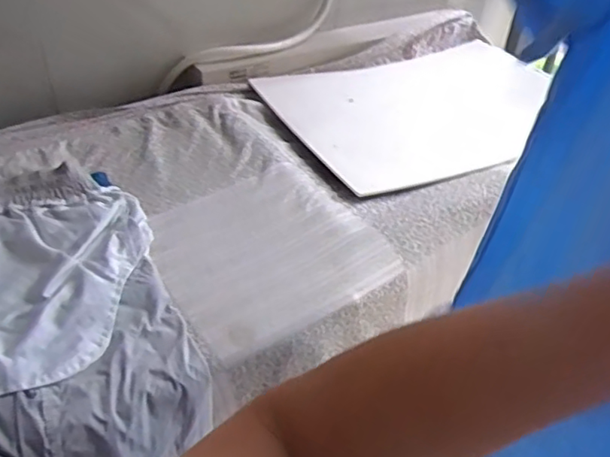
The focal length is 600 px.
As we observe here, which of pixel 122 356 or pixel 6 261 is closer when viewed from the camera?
pixel 122 356

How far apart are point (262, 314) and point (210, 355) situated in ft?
0.28

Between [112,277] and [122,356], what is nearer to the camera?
[122,356]

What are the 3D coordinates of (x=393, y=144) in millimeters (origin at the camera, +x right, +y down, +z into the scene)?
(156, -147, 1051)

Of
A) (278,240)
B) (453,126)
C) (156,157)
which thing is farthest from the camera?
(453,126)

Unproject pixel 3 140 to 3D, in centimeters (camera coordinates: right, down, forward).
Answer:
(-48.1, -14.1, 97.4)

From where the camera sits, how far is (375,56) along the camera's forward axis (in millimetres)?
1277

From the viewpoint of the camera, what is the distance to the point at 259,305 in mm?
743

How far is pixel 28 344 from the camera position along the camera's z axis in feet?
2.10

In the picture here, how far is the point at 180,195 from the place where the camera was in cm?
89.8

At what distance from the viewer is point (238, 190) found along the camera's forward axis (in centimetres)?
90.7

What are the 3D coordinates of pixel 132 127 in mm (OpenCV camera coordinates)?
(-291, -170, 1020)

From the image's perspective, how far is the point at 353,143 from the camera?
3.418 ft

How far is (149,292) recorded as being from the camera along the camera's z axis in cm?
72.0

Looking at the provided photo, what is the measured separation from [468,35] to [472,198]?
61.6cm

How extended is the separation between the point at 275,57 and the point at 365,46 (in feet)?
0.66

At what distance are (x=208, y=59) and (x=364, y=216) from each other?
47.3cm

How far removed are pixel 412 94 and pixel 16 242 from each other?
30.68 inches

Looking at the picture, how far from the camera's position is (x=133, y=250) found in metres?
0.77

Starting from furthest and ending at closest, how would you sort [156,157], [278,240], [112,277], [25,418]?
[156,157] > [278,240] > [112,277] > [25,418]

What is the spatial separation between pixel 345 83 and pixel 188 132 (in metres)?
0.36

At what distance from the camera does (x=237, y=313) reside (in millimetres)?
731

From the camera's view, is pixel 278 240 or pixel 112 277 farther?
pixel 278 240
